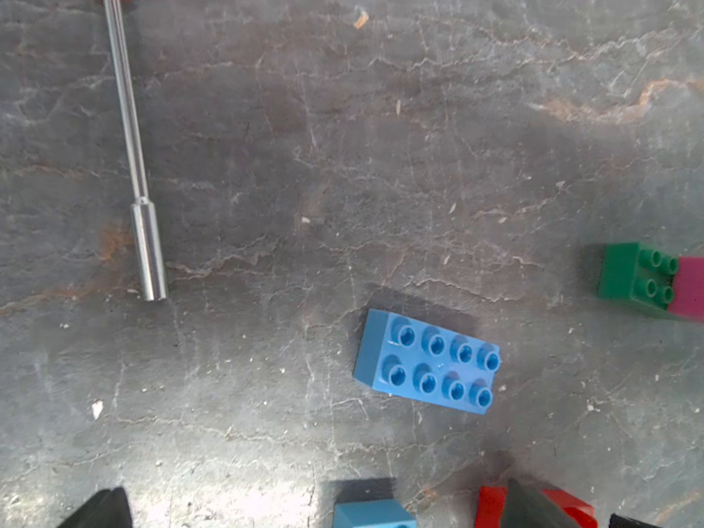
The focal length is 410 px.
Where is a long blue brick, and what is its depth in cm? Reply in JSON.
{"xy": [427, 363], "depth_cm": 18.0}
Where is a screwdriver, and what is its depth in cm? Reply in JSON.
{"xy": [129, 121], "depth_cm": 14.2}
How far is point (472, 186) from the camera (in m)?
0.210
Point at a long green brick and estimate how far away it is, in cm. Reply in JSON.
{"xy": [636, 278], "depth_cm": 23.1}
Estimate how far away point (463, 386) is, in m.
0.181
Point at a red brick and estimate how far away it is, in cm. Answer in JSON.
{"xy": [486, 525], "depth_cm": 21.1}
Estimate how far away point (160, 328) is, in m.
0.159
